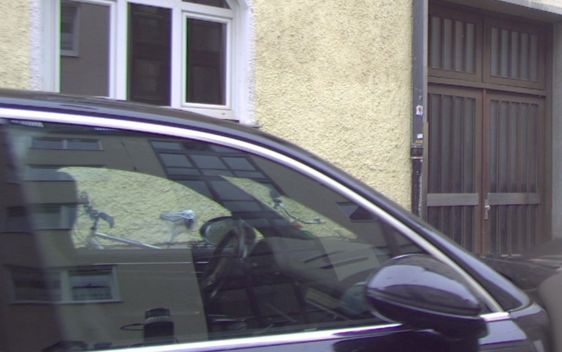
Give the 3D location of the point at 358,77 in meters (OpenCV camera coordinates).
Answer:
(0.83, -1.01, 5.88)

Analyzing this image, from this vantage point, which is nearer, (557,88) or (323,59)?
(323,59)

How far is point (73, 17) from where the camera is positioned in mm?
10371

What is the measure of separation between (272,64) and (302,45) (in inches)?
14.9

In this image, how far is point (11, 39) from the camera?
4.80 metres

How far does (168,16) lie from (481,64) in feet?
13.1

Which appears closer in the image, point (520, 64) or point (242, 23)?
point (242, 23)

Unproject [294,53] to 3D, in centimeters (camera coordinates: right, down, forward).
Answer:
(16, -117, 564)

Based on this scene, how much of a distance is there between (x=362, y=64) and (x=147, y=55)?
6.15 metres

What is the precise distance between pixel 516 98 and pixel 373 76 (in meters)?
2.59

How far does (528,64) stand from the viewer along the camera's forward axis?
7.62 meters

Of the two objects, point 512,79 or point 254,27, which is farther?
point 512,79

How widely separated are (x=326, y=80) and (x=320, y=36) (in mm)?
436

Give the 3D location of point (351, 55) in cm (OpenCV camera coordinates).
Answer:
(76, -123, 586)

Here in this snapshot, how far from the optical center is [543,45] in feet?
24.2

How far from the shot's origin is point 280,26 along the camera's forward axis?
559cm

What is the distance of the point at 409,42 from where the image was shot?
6.09m

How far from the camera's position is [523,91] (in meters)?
7.33

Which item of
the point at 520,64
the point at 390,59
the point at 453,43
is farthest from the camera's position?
the point at 520,64

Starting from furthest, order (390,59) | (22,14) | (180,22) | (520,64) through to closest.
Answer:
(520,64), (390,59), (180,22), (22,14)

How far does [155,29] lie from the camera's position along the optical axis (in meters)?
10.9

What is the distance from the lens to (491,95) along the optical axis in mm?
7085

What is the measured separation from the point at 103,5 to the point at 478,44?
175 inches
